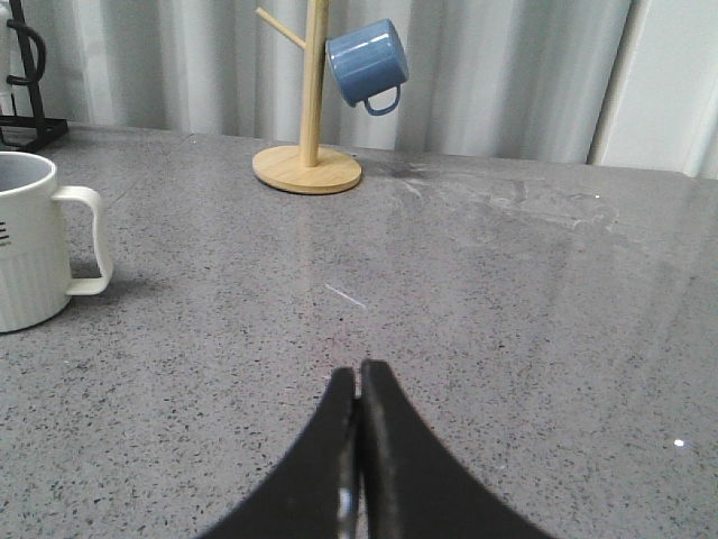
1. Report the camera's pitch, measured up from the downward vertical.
approx. 60 deg
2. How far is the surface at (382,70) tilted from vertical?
approx. 12 deg
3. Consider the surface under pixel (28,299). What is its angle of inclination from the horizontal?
approx. 84 deg
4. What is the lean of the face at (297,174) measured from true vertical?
approx. 87 deg
